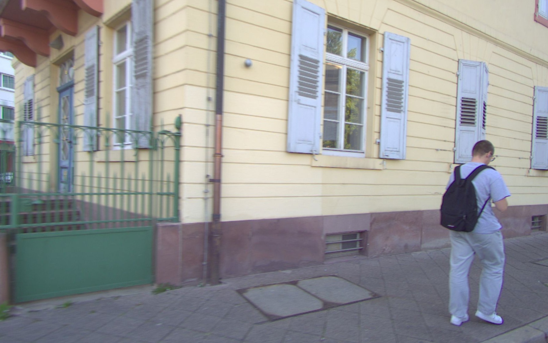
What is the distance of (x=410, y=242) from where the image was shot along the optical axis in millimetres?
6085

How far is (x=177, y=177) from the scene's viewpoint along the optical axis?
12.5ft

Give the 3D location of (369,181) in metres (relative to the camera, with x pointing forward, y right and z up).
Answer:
(5.53, 1.60, -0.17)

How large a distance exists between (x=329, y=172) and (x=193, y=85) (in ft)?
7.81

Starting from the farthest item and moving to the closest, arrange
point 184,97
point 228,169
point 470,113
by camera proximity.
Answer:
point 470,113 → point 228,169 → point 184,97

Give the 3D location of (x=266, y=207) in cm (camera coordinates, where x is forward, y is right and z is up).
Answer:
(440, -11, -47)

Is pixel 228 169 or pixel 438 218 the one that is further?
pixel 228 169

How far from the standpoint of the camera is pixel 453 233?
3.22 meters

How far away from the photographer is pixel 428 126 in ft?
20.8

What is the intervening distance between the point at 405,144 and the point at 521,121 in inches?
178

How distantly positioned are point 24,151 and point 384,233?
30.2 ft

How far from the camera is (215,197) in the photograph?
3883 mm

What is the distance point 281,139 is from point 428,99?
347 cm

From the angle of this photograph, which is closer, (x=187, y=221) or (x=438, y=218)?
(x=438, y=218)

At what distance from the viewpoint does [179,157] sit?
3.82 metres

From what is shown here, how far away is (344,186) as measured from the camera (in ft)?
17.2

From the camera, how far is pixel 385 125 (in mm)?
5594

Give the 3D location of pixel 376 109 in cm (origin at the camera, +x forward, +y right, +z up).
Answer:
(556, 171, 100)

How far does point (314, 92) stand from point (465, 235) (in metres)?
2.58

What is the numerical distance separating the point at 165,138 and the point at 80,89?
3.04 m

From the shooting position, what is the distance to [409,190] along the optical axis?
608 centimetres

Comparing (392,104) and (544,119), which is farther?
(544,119)

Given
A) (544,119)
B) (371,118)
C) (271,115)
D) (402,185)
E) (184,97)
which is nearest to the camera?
(184,97)
